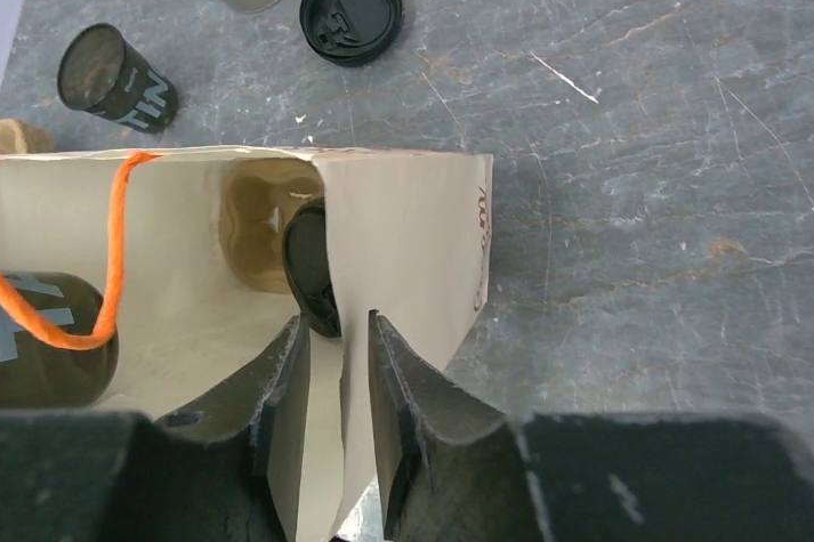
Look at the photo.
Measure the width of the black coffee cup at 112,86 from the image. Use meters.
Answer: I'd put it at 0.074m.
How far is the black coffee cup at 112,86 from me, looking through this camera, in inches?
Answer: Depth: 17.8in.
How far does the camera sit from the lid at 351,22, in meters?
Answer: It's roughly 0.449m from the lens.
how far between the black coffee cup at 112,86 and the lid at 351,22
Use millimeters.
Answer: Close to 227mm.
